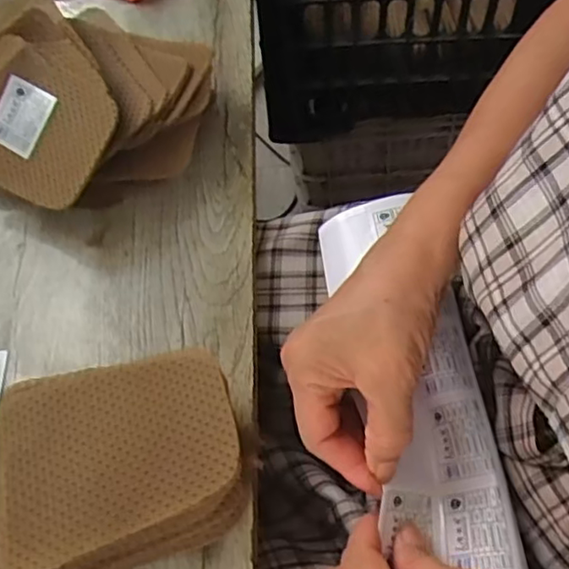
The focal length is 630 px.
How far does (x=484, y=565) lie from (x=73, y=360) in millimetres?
269

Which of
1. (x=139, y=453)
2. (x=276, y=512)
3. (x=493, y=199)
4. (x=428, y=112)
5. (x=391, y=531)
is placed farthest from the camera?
(x=428, y=112)

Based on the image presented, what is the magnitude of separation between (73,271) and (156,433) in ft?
0.528

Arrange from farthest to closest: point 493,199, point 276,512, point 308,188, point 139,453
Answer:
1. point 308,188
2. point 276,512
3. point 139,453
4. point 493,199

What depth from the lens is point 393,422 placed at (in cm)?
28.6

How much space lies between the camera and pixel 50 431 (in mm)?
343

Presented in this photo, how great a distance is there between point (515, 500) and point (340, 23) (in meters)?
0.498

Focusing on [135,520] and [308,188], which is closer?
[135,520]

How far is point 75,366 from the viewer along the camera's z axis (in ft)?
1.331

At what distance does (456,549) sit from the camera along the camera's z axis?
0.997ft

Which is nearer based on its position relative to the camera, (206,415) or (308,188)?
(206,415)

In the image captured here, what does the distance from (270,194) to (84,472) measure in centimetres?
86.5

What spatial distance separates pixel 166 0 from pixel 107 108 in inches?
8.63

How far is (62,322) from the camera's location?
423mm

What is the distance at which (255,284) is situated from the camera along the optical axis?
0.437 meters

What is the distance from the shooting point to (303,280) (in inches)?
17.17

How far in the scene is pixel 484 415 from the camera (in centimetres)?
32.1

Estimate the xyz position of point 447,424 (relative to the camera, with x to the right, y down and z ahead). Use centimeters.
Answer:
(8.6, 7.3, 32.5)

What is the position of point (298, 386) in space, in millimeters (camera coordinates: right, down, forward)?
(7, 49, 299)

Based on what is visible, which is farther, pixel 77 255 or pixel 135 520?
pixel 77 255

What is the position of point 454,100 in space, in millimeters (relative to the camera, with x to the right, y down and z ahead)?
(204, -221, 741)

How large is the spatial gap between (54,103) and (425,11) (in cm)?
39.0

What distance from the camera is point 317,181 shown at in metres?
0.904
